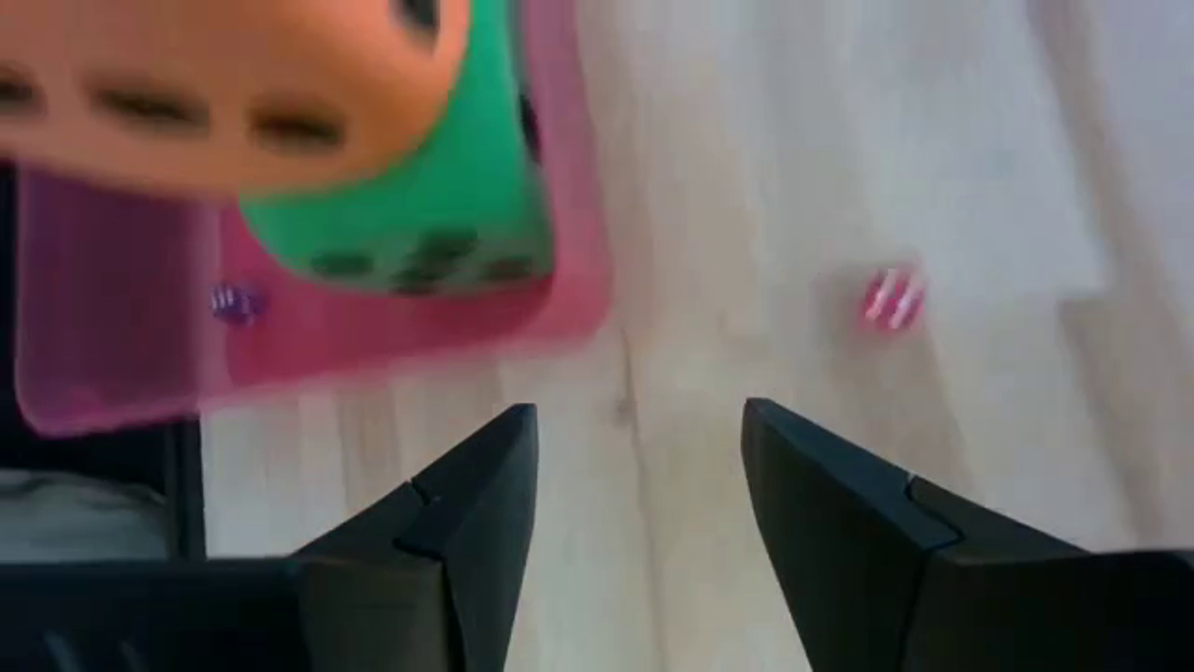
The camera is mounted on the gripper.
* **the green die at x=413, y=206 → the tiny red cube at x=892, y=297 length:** 0.13 meters
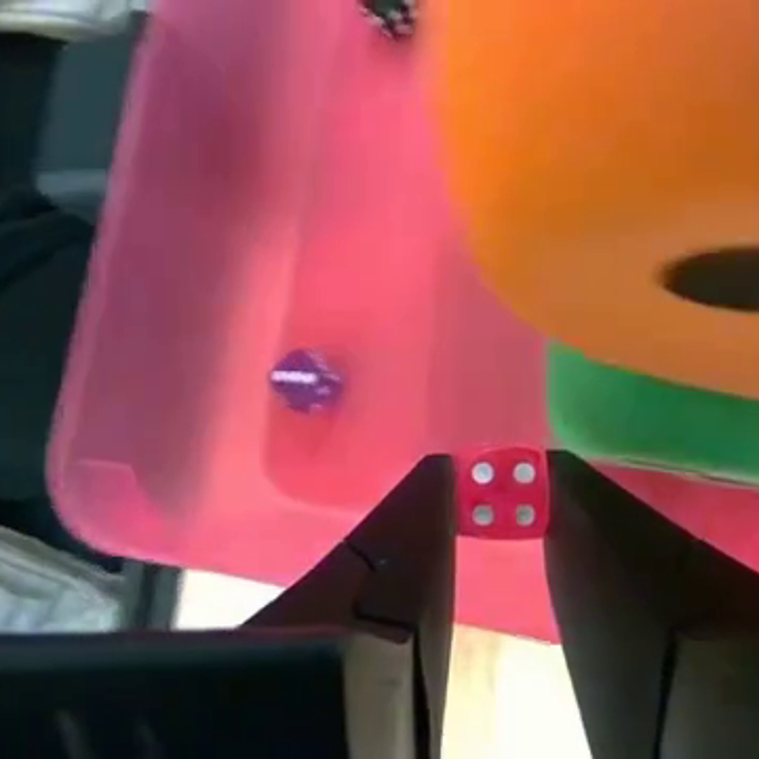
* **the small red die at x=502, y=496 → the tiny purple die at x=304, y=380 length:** 0.11 meters
